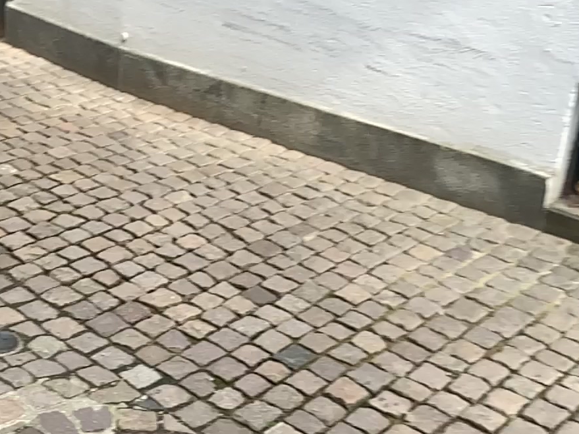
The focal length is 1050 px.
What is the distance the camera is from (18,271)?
314 centimetres

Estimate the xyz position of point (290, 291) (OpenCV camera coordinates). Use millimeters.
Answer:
(2, 225, 3176)

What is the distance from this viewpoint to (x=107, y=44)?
15.7 ft

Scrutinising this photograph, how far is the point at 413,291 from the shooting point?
3216 millimetres

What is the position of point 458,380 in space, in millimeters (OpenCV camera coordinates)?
(448, 435, 2801)

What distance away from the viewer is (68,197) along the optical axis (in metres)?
3.65

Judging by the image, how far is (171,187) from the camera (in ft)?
12.4

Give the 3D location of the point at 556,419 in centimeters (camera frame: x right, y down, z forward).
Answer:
(68, 51, 266)

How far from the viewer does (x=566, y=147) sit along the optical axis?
357cm

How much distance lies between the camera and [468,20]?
12.1ft

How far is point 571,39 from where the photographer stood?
348 cm

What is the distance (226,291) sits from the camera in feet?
10.3
